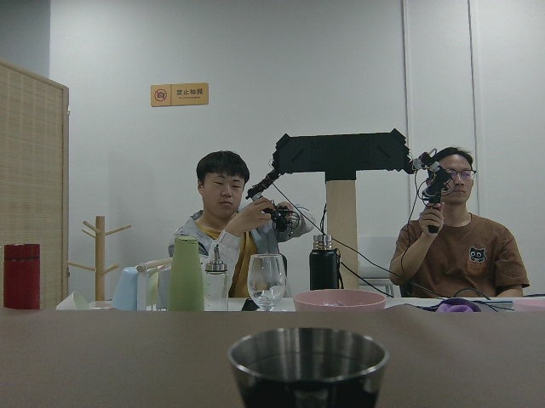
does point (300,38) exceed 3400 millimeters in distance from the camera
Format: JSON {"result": false}
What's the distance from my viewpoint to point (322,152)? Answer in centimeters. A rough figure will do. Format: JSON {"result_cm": 130}
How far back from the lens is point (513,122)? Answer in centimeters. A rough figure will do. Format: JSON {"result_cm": 251}
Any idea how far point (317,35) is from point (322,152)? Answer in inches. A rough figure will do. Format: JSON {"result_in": 66}
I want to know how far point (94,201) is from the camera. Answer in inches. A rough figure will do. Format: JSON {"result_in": 107}
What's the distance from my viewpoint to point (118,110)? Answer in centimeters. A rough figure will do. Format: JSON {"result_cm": 273}
